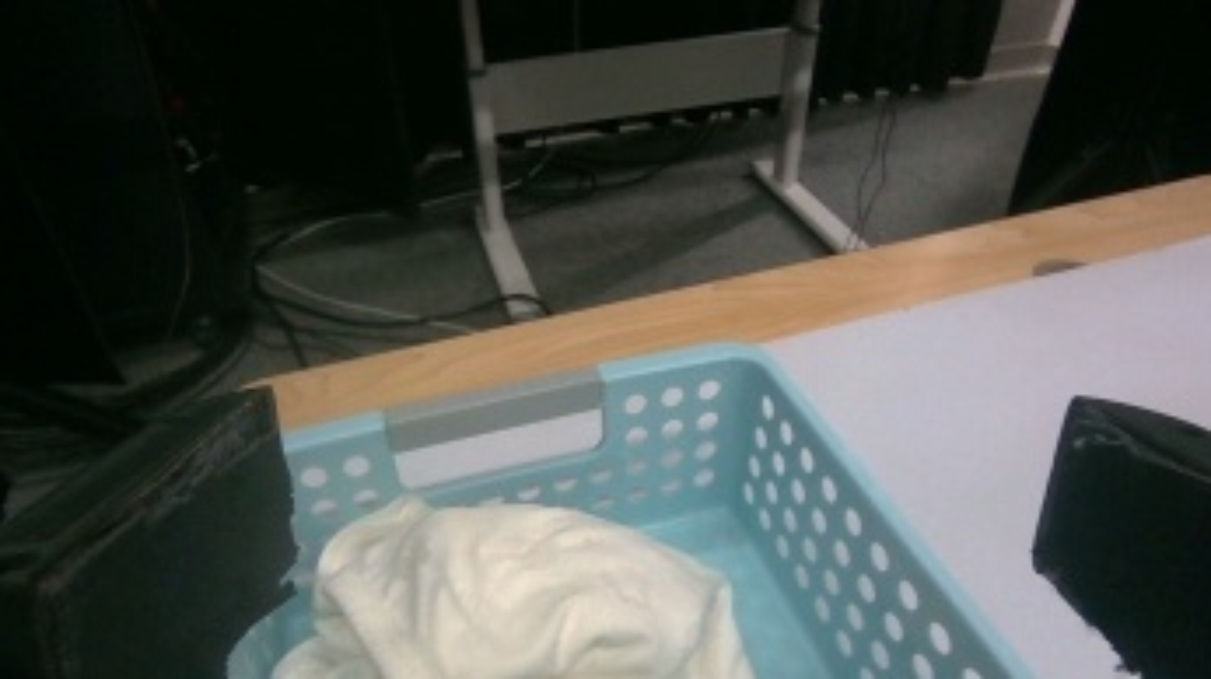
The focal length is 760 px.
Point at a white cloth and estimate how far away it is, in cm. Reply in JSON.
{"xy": [523, 677], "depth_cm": 20.7}
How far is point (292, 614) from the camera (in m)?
0.295
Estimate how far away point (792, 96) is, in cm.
177.9
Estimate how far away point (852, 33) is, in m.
2.215
